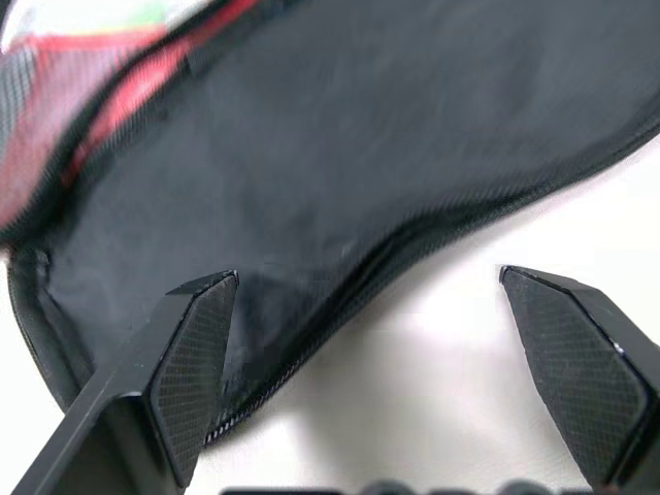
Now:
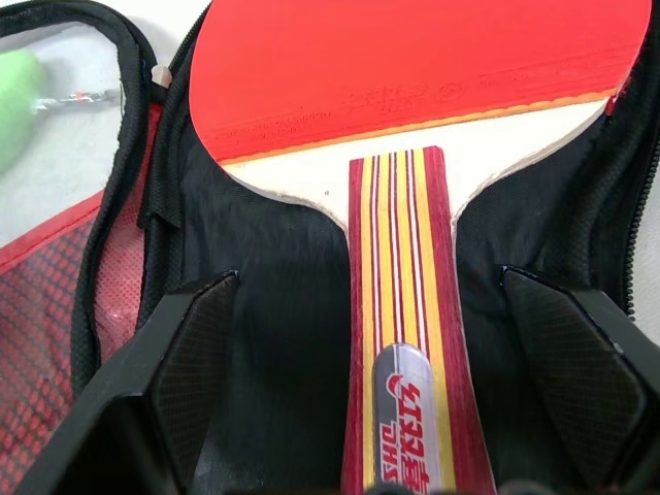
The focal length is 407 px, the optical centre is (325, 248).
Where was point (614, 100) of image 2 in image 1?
out of view
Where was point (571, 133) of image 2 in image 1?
out of view
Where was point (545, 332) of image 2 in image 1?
on the gripper
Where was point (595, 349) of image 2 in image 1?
on the gripper
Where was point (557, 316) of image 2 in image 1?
on the gripper
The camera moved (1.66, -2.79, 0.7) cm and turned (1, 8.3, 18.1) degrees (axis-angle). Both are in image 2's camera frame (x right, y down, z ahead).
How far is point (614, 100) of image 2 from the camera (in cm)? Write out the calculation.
Same point in image 1: out of view, so can't triangulate
Estimated depth ≈ 10.8 cm
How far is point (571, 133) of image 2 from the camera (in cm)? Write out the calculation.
Same point in image 1: out of view, so can't triangulate
Estimated depth ≈ 10.5 cm
